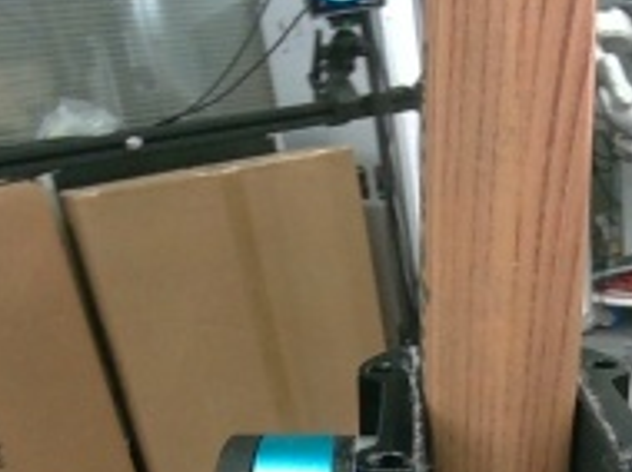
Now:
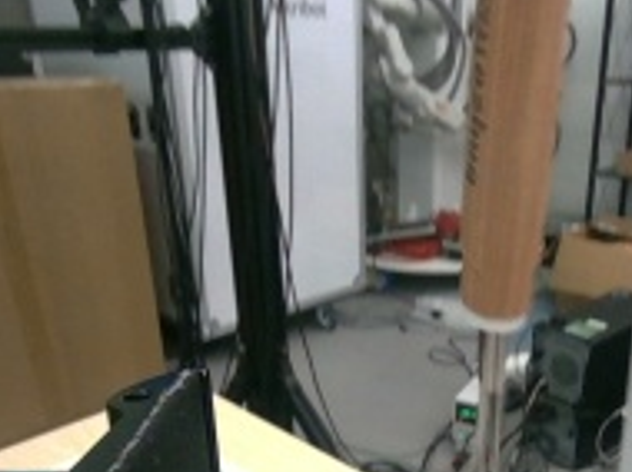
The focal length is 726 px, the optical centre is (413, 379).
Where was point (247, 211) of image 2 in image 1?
hidden
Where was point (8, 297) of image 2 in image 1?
[257, 355]
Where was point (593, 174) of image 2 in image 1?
out of view
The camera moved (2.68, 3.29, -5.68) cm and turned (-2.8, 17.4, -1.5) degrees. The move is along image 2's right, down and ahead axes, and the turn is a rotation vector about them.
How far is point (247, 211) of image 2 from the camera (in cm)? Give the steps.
Match in image 1: hidden, so can't triangulate
Depth ≈ 146.5 cm
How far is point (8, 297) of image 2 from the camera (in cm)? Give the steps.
Match in image 1: (257, 355)
Lens distortion: small
Without the rotation = (257, 355) rotated by (2.8, -17.4, 1.5) degrees = (2, 306)
Shift in y = 306 − 297 = 9 px, too small to triangulate
Depth ≈ 181.7 cm
